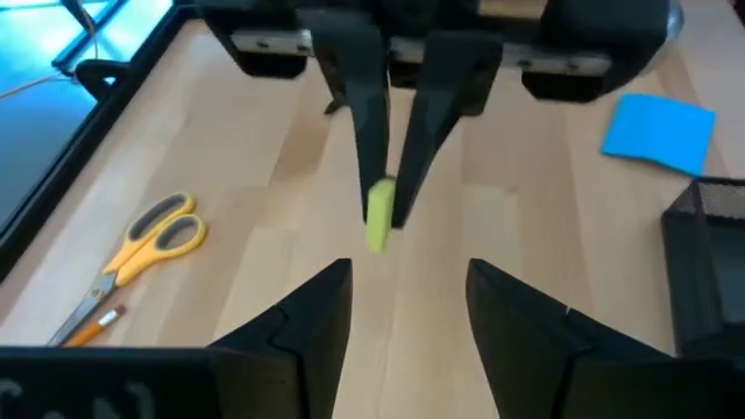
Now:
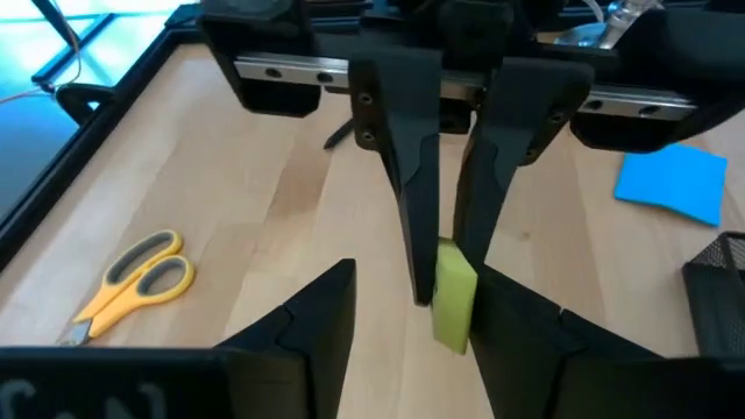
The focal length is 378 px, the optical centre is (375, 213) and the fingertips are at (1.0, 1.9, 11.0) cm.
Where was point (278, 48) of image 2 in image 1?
[266, 22]
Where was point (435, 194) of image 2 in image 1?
[384, 142]
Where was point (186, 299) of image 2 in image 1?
[200, 252]
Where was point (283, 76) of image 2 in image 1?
[270, 46]
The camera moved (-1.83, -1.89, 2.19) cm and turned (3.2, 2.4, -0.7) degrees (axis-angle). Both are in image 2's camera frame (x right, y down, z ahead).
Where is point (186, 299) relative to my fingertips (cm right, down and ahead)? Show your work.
Match in image 1: (200, 252)
Lens distortion: small
Corrected for the turn = (200, 252) rotated by (-3.2, -2.4, 0.7) degrees = (178, 272)
Disparity in y = 272 - 299 = -27 px
Pixels from centre = 272 - 213 = 59 px
Depth = (focal length * move down - pixels from centre * move ahead) / disparity = (378 * (-1.89) - 59 * 2.19) / (-27) = (-714.42 - 129.21) / (-27) = -843.63 / (-27) = 31.2 cm
Right of the camera = (x - centre x) * depth / focal length = (186 - 375) * 31.2 / 378 = -15.6 cm
Down from the camera = (y - centre y) * depth / focal length = (299 - 213) * 31.2 / 378 = 7.1 cm
Offset = (right, down, depth) - fingertips = (-15.6, 7.1, 31.2) - (1.0, 1.9, 11.0) = (-16.6, 5.2, 20.2) cm
Between the fingers? no
